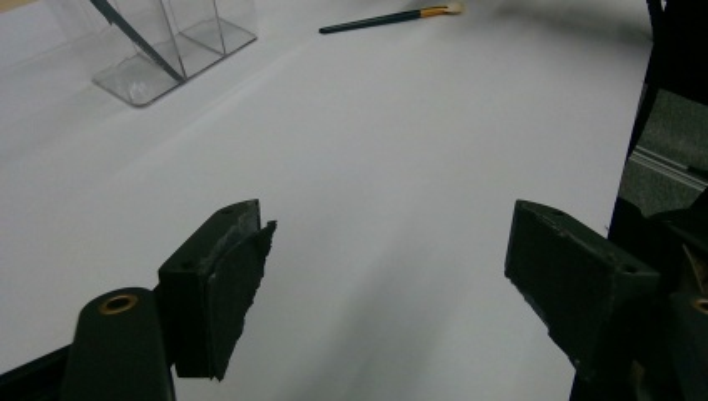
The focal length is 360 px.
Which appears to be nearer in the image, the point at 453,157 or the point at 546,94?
the point at 453,157

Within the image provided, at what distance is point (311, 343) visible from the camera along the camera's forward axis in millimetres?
174

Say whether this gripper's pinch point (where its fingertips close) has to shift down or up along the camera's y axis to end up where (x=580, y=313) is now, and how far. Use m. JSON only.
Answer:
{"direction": "down", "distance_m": 0.017}

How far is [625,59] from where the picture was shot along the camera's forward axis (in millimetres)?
356

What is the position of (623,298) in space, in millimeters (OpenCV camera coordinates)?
(52, 19, 69)

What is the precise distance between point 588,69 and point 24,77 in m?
0.474

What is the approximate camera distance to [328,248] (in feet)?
0.674

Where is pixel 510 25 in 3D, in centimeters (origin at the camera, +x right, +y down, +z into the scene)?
(16.2, -18.1, 37.4)

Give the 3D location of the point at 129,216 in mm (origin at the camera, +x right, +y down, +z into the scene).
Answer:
(-129, 9, 207)

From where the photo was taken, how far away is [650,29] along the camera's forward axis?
1.299ft

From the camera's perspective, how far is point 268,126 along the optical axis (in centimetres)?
25.9

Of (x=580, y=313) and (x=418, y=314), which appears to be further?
(x=418, y=314)

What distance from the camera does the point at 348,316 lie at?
183 mm

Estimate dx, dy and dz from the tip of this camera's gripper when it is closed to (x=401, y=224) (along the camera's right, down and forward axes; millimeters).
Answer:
(19, 7, 106)

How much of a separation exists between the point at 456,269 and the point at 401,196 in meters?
0.057

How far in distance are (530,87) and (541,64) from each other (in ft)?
0.145

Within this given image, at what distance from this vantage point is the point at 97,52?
24.4cm

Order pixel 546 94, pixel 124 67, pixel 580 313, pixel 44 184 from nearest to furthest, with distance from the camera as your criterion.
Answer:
pixel 580 313
pixel 44 184
pixel 124 67
pixel 546 94

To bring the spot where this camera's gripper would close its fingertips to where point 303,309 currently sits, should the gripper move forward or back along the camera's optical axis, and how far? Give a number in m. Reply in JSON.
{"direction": "forward", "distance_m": 0.070}

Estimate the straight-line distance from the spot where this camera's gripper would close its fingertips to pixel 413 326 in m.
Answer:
0.092

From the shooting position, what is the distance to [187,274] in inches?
2.62

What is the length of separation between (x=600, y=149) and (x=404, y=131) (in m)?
0.151

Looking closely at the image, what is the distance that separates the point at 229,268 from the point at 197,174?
17.2 centimetres

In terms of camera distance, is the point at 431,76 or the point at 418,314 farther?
the point at 431,76

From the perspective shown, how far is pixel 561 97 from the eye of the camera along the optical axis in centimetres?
30.8

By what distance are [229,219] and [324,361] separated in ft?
0.361

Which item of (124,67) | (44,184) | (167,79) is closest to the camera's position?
(44,184)
